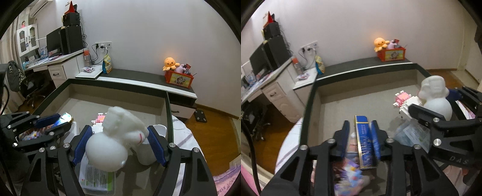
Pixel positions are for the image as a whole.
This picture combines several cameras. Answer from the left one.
Which one is less deep in the scene, the spot at pixel 135,38 or the white figurine located at 114,141?
Answer:
the white figurine located at 114,141
Which one is less deep in the scene, the red toy crate located at 178,79 or the white cup located at 145,155?
Answer:
the white cup
Which one is less deep in the scene, the spot at pixel 57,112 or the printed label located at 96,177?
Answer:
the printed label located at 96,177
Which one is less deep in the scene, the spot at pixel 161,81 or the spot at pixel 106,149?
Answer:
the spot at pixel 106,149
Which one is less deep in the scene, the spot at pixel 96,57 or the spot at pixel 183,167?
Answer:
the spot at pixel 183,167
Any idea how far the printed label located at 96,177 is from the spot at pixel 106,149?
Answer:
about 5.9 cm
From the camera, how far is the spot at pixel 110,25?
Answer:
about 82.0 cm
